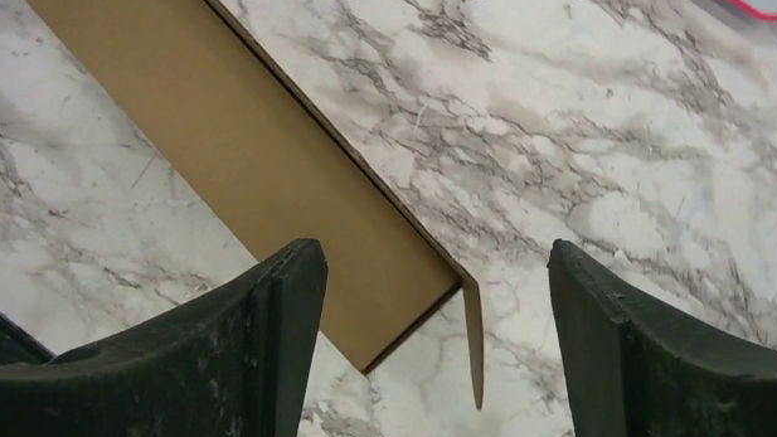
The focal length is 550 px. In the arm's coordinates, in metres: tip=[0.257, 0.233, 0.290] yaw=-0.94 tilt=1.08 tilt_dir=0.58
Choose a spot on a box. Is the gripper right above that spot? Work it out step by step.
Box: pixel (222, 112)
Spot straight below the gripper: (425, 267)
Offset right in the image ≈ -0.089 m
Offset up in the image ≈ 0.068 m
Image right, in the arm's axes = (cos(yaw), sin(yaw)) = (cos(-0.94), sin(-0.94)) = (0.590, -0.808)
Image up, in the arm's axes = (-sin(yaw), cos(yaw)) = (0.808, 0.590)
Move = offset right · image right + offset up · image up = -0.089 · (0.590, -0.808) + 0.068 · (0.808, 0.590) = (0.002, 0.112) m
Target = tip + move = (0.257, 0.233) + (0.002, 0.112) = (0.259, 0.345) m
Distance to move = √(0.002² + 0.112²) = 0.112 m
Lined up (within 0.02 m)? 0.112 ≥ 0.02, so no
